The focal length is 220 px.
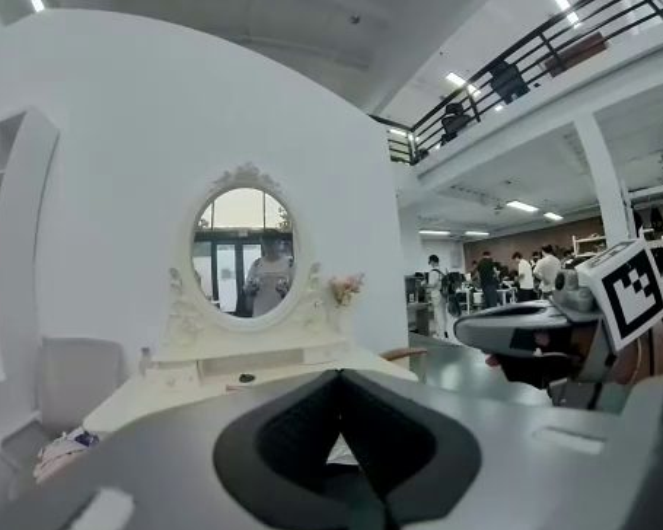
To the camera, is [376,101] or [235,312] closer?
[235,312]

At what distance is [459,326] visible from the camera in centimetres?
18.7

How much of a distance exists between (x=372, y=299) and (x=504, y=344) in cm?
93.4

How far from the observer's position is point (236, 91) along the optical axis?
0.916 metres

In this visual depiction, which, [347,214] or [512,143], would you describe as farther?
[512,143]

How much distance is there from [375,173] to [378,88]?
444.0 cm

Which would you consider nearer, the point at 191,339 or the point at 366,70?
the point at 191,339

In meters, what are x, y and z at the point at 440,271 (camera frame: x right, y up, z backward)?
(2.228, -0.133, -4.182)

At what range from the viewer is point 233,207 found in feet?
2.989

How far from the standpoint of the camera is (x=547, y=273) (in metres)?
3.021

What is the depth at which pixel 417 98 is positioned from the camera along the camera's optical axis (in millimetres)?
4130

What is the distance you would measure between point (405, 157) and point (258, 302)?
4.147m

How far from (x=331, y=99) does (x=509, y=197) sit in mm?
4692

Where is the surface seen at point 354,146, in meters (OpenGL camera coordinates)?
(0.128, 0.679, -1.158)

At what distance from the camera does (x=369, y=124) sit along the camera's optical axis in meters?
1.233

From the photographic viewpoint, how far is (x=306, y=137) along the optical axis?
103.8 cm

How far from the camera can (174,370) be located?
0.574 m

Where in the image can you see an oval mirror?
[245,252]
